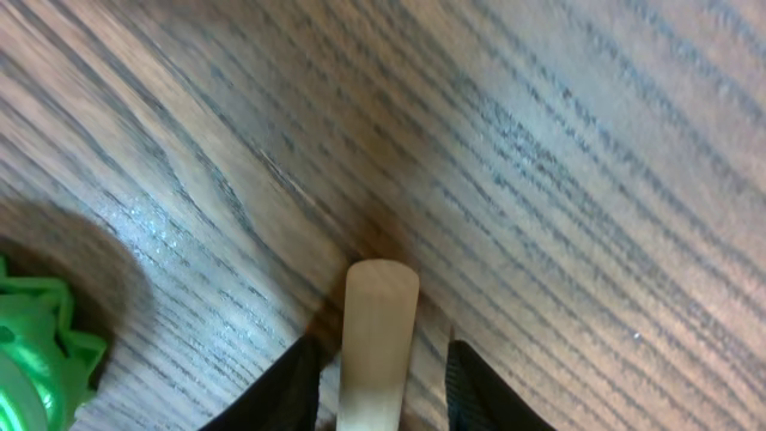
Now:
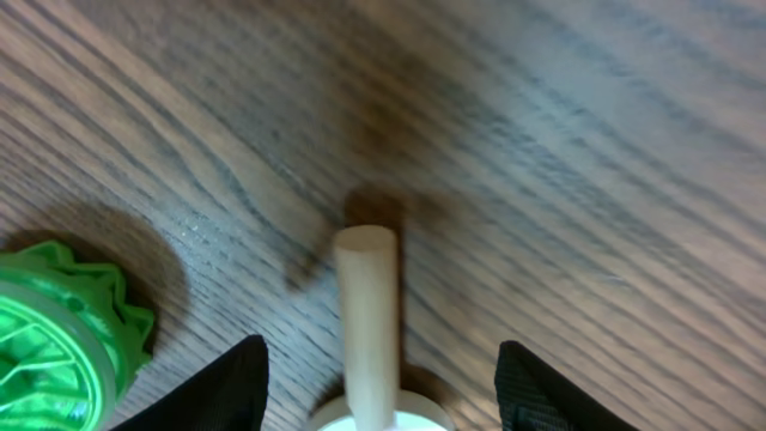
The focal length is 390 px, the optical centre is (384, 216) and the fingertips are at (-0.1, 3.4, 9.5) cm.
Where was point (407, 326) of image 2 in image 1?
[411, 374]
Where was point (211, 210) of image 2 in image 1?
[196, 224]
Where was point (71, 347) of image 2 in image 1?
out of view
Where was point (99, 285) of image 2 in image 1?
[39, 307]
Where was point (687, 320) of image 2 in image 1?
[697, 382]
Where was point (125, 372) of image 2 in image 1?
[61, 417]
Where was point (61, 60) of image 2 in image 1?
[20, 18]
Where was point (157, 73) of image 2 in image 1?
[149, 52]
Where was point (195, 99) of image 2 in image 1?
[194, 90]
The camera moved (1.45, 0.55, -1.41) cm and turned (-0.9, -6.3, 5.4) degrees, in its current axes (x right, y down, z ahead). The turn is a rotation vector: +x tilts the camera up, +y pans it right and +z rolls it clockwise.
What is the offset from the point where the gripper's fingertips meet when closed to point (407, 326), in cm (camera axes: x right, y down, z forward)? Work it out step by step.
In image 1: (411, 374)
Lens distortion: small
Without the rotation = (411, 374) rotated by (0.9, 6.3, -5.4) degrees = (469, 364)
Parallax in x = 469 - 407 = 62 px
Pixels from centre = 469 - 384 = 85 px
Depth = (focal length × move right - pixels from centre × move ahead) / parallax = (390 × 1.45 - 85 × (-1.41)) / 62 = (565.5 - (-119.85)) / 62 = 685.35 / 62 = 11.1 cm
Right of the camera = (x - centre x) × depth / focal length = (407 - 384) × 11.1 / 390 = 0.7 cm
Down from the camera = (y - centre y) × depth / focal length = (326 - 216) × 11.1 / 390 = 3.1 cm
Offset = (right, down, depth) - fingertips = (0.7, 3.1, 11.1) - (-0.1, 3.4, 9.5) = (0.8, -0.3, 1.6) cm
Would the fingertips close on that exact spot? no
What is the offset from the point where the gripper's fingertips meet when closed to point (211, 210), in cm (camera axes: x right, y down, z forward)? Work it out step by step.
In image 1: (196, 224)
Lens distortion: small
Without the rotation = (196, 224) rotated by (0.9, 6.3, -5.4) degrees = (248, 233)
Parallax in x = 248 - 211 = 37 px
Pixels from centre = 248 - 384 = -136 px
Depth = (focal length × move right - pixels from centre × move ahead) / parallax = (390 × 1.45 - (-136) × (-1.41)) / 37 = (565.5 - 191.76) / 37 = 373.74 / 37 = 10.1 cm
Right of the camera = (x - centre x) × depth / focal length = (211 - 384) × 10.1 / 390 = -4.5 cm
Down from the camera = (y - centre y) × depth / focal length = (210 - 216) × 10.1 / 390 = -0.2 cm
Offset = (right, down, depth) - fingertips = (-4.5, -0.2, 10.1) - (-0.1, 3.4, 9.5) = (-4.4, -3.6, 0.6) cm
Would the fingertips close on that exact spot? no
